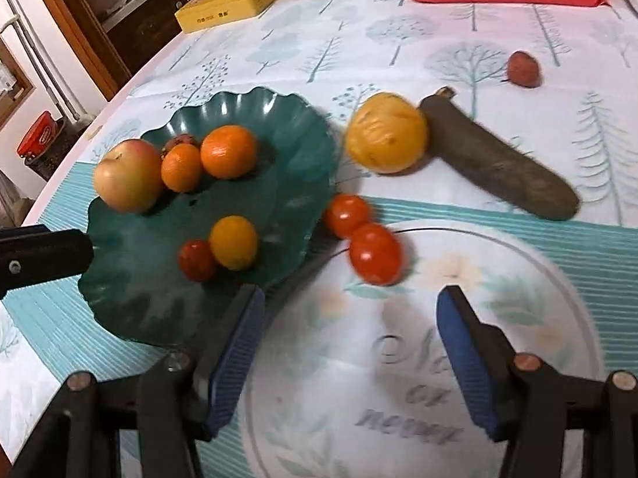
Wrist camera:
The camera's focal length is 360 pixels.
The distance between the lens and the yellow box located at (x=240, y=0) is 50.3 cm.
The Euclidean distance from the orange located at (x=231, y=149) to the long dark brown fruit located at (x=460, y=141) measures 16.1 cm.
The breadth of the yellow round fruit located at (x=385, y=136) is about 5.2 cm.
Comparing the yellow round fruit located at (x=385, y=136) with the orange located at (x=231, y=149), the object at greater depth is the orange.
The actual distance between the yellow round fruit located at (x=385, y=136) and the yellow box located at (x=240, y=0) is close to 45.6 cm.
